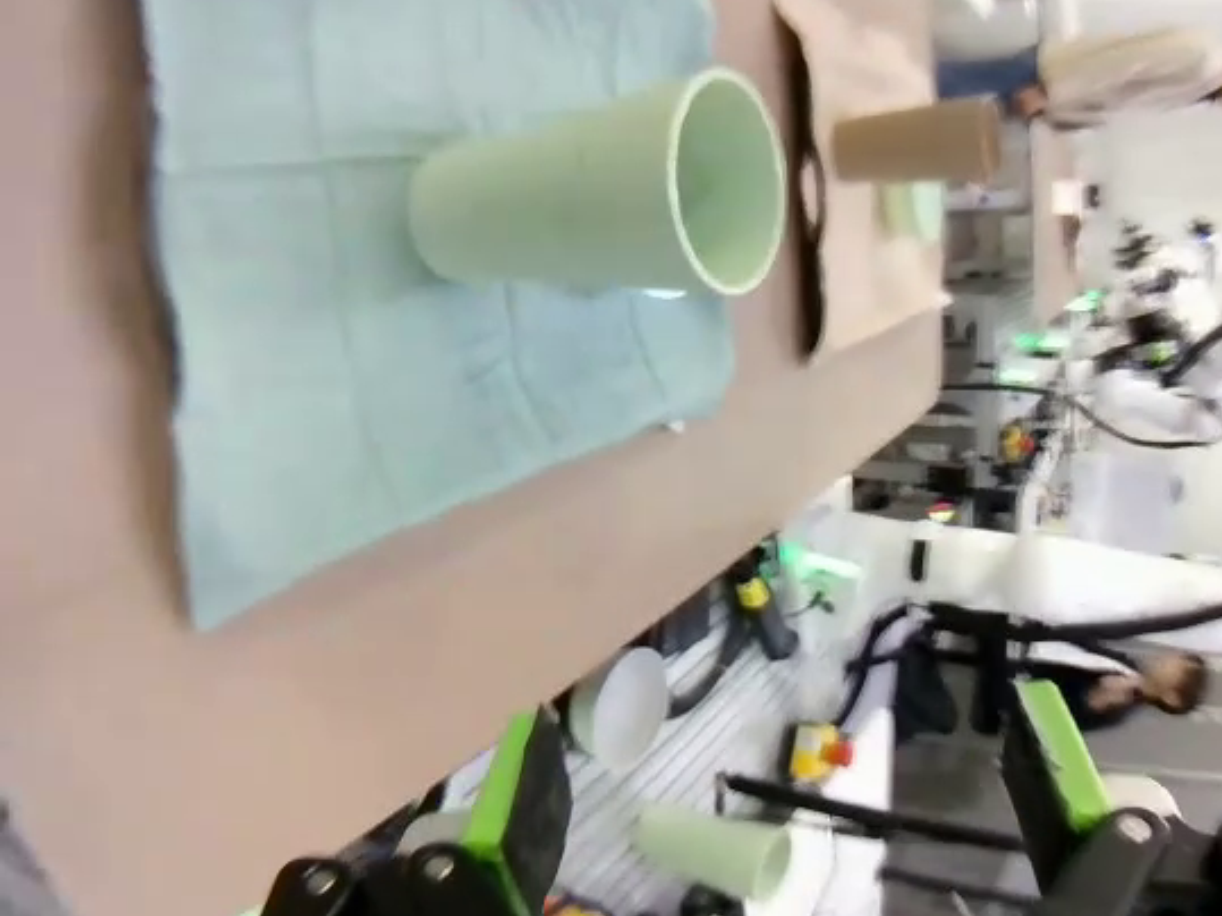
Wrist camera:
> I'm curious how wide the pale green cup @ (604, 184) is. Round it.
7 cm
